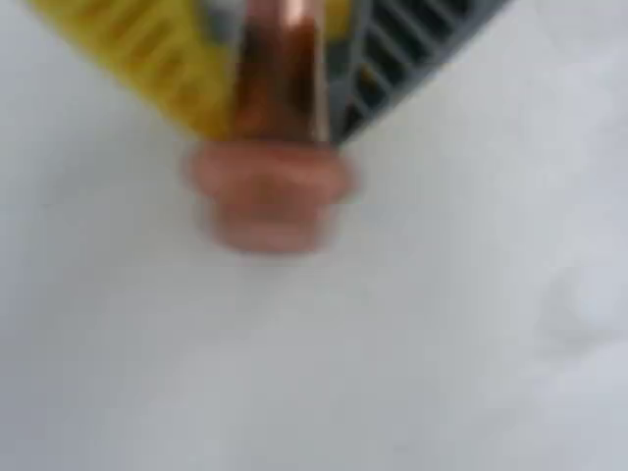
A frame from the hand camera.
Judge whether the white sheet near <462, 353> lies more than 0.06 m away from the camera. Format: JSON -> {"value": true}
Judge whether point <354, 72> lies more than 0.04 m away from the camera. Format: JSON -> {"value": true}
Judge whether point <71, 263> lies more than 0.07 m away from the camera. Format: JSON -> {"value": true}
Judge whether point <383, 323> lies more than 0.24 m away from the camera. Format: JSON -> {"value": false}
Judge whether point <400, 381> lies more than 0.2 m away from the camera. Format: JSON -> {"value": false}
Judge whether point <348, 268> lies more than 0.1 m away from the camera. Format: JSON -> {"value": true}
